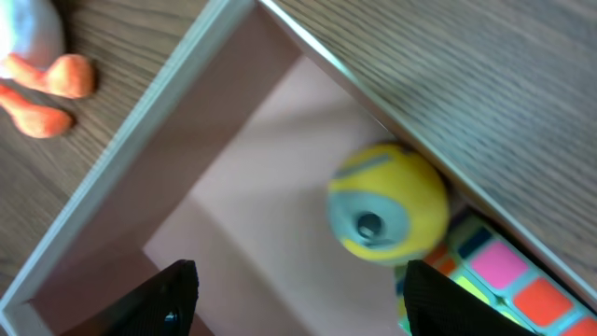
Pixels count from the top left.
The gripper should point straight at the orange toy at (42,121). How far must it move in each in-plane direction?
Options: 186 millimetres left, 10 millimetres up | 186 millimetres right, 10 millimetres up
Answer: 186 millimetres left, 10 millimetres up
Would the hand remain short of the round yellow toy at (388,215) following a 53 millimetres forward move along its axis?
Options: Yes | No
Answer: No
Can you see if the round yellow toy at (388,215) is left of the fingertips?
Options: Yes | No
Answer: No
Compute the depth of the orange toy at (42,121) in camera coordinates.
Options: 369 millimetres | 219 millimetres
Answer: 219 millimetres
